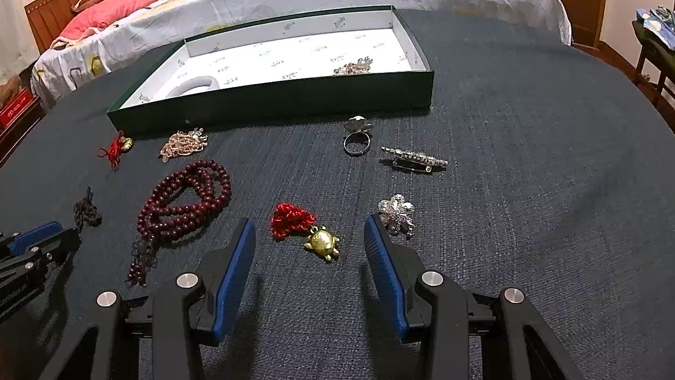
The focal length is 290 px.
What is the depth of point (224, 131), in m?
0.24
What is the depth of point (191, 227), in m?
0.16
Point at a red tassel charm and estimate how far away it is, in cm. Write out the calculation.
Pixel: (288, 219)
Opposite edges: (270, 224), (310, 213)
Apparent size = sqrt((310 - 270)^2 + (224 - 213)^2) = 41 px
Physical size: about 2.2 cm
Depth = focal length * physical size / apparent size = 290 * 2.2 / 41 = 15.6 cm
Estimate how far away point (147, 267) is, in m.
0.15
